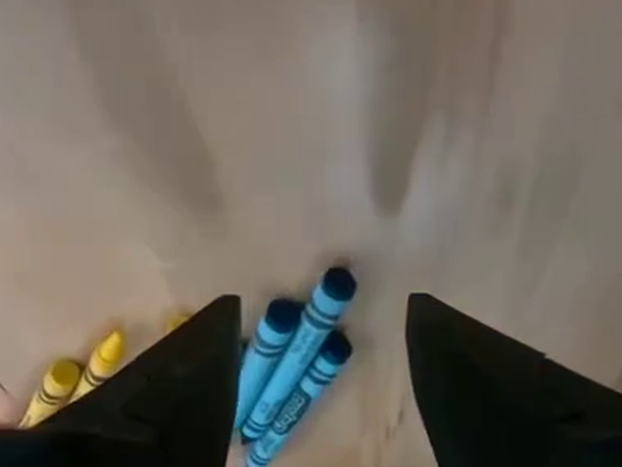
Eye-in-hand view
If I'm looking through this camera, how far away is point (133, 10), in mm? 79 millimeters
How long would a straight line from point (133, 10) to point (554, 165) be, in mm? 80 millimeters
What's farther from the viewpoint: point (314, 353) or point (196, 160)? point (314, 353)
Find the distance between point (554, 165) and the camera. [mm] 102 millimeters
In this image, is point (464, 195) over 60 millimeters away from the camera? yes
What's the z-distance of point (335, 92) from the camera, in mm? 90 millimeters
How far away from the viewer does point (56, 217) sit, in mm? 109 millimeters
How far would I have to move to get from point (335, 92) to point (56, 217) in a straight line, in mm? 65 millimeters
